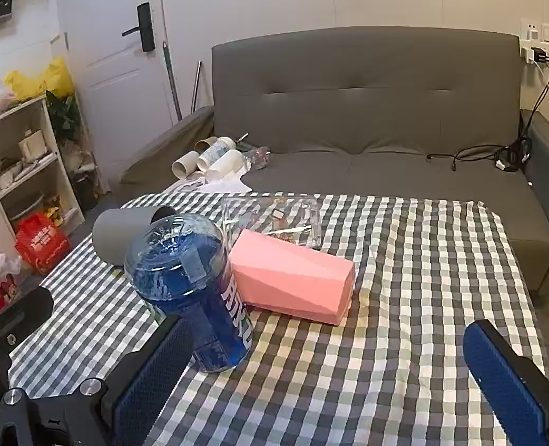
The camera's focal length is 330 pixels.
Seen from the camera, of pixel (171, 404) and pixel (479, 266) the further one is pixel (479, 266).
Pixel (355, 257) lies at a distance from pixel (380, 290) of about 2 inches.
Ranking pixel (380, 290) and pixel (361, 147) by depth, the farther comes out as pixel (361, 147).
